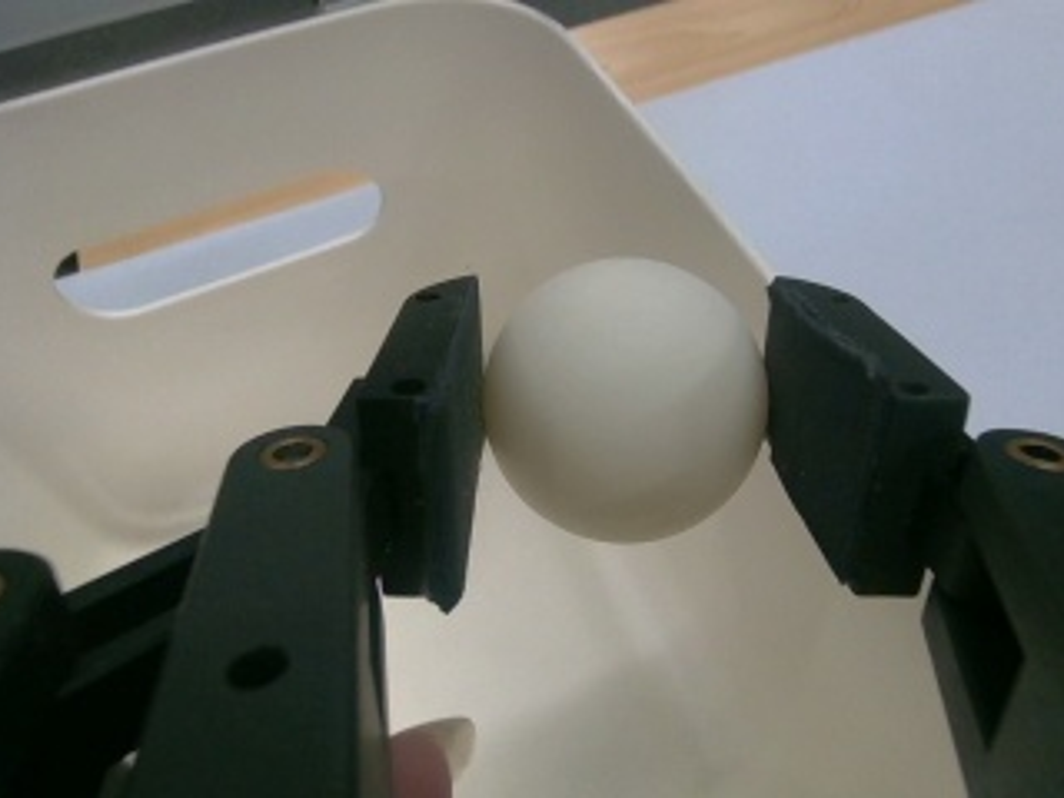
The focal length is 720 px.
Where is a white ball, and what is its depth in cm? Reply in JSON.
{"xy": [623, 374], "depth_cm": 10.6}
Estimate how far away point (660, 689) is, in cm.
22.1
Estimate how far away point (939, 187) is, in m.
0.33
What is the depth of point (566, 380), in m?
0.11
